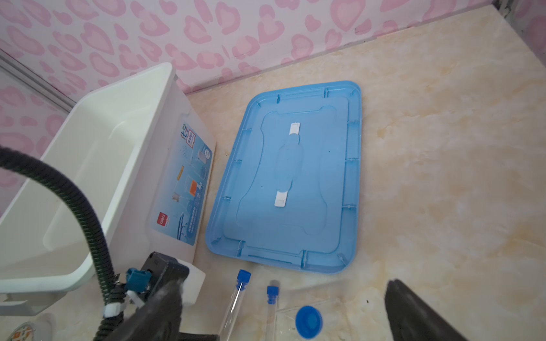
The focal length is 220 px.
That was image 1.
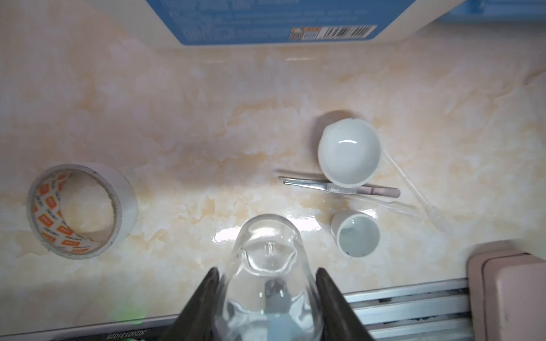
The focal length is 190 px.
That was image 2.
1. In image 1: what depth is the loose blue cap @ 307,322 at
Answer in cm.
Approximately 13.4 centimetres
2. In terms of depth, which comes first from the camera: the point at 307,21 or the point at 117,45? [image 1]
The point at 307,21
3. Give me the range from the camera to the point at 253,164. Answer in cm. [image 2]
Approximately 21.1 centimetres
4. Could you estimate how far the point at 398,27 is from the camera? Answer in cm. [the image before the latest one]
Approximately 48.0 centimetres
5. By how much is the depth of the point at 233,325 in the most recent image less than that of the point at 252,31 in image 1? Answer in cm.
45.8 centimetres
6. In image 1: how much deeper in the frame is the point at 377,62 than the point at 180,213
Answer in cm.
Approximately 8.4 centimetres
